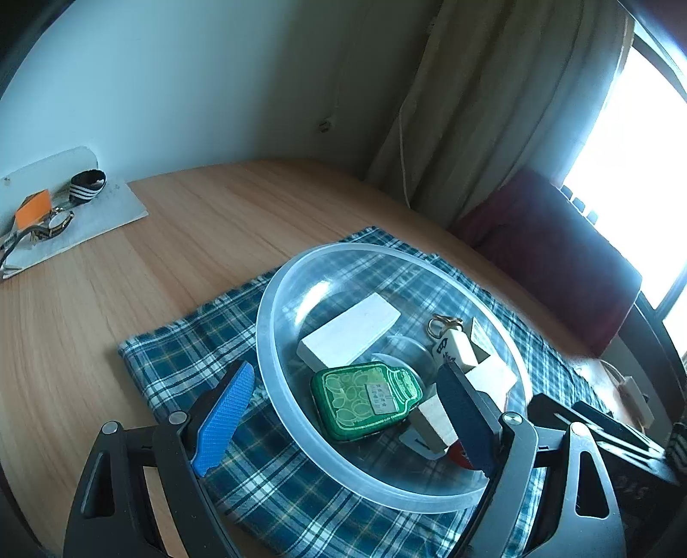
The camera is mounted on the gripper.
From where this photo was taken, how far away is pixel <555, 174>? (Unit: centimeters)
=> Its depth is about 43.6 cm.
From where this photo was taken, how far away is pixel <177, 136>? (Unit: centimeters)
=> Its depth is about 28.8 cm.
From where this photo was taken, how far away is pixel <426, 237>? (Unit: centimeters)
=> Its depth is about 42.6 cm.
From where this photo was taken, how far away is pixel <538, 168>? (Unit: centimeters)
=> Its depth is about 45.7 cm.
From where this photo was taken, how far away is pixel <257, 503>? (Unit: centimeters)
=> Its depth is about 8.9 cm.
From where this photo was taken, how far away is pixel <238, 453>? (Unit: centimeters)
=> Its depth is about 10.6 cm.
